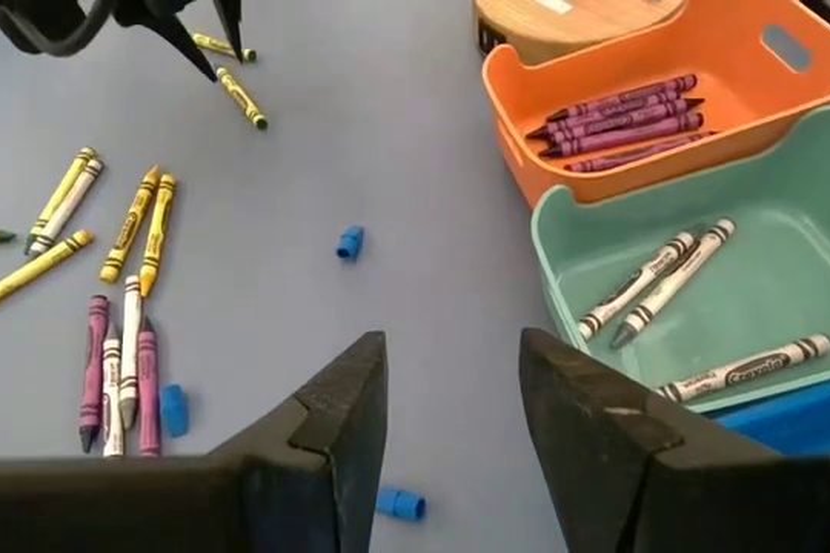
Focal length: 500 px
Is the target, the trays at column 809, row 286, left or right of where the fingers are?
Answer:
Right.
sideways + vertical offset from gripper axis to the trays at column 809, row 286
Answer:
Right by 17.6 cm, then down by 3.0 cm.
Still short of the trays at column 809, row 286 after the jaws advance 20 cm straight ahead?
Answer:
No.
